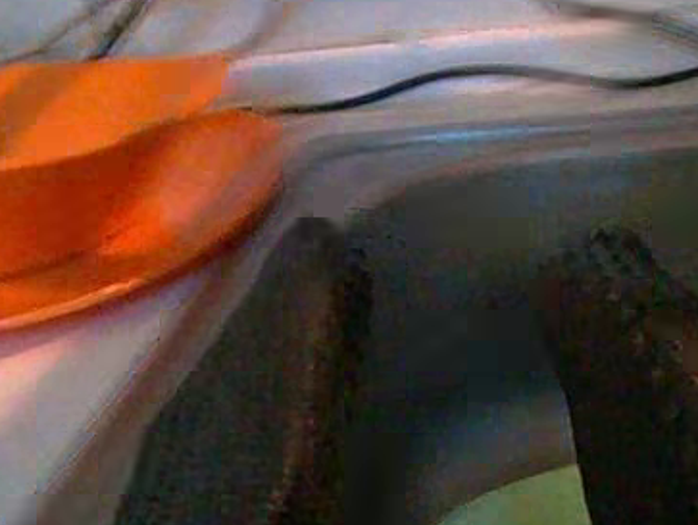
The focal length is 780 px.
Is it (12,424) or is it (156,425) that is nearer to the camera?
(156,425)

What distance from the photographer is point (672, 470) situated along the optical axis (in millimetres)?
67

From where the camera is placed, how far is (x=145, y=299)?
0.303 meters

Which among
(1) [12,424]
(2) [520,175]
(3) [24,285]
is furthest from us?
(2) [520,175]

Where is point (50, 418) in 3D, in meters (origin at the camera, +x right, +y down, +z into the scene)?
(-0.089, 0.046, 0.241)

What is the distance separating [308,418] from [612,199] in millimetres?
347

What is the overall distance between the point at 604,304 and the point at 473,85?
39.5 cm

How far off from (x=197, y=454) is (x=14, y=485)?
0.175 metres

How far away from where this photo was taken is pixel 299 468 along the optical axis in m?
0.062

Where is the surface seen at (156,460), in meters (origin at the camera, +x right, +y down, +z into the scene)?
(-0.016, 0.016, 0.066)

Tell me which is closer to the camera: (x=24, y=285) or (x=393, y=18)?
(x=24, y=285)

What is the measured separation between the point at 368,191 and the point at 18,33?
29.2cm

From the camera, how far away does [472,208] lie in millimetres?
383

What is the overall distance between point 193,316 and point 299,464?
8.94 inches

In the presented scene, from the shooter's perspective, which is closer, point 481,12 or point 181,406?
point 181,406

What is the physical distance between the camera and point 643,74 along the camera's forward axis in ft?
1.399

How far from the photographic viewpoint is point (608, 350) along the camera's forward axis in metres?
0.081

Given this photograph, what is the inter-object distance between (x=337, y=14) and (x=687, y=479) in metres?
0.438

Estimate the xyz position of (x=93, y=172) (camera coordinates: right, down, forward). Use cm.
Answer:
(-9.4, -3.4, 28.9)

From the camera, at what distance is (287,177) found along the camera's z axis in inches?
15.50

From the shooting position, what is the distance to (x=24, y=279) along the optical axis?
0.320m

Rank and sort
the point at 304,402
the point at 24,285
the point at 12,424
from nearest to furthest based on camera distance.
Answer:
the point at 304,402 < the point at 12,424 < the point at 24,285

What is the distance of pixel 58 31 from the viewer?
50.1cm
